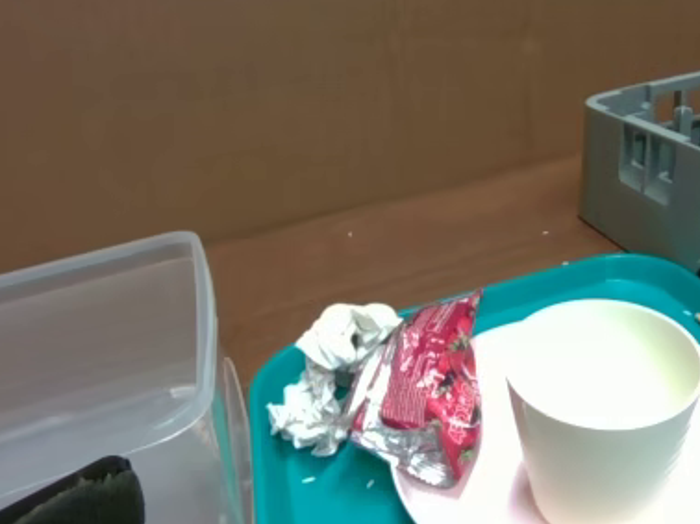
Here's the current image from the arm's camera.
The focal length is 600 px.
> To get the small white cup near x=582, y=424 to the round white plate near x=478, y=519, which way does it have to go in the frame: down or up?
Down
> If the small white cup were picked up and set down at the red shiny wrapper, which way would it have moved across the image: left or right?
Left
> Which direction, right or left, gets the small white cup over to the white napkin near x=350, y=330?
Left
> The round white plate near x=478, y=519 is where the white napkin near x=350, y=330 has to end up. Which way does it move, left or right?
Right
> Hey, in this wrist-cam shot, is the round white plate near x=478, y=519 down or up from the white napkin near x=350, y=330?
Down
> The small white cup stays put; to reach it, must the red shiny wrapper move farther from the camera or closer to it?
Closer
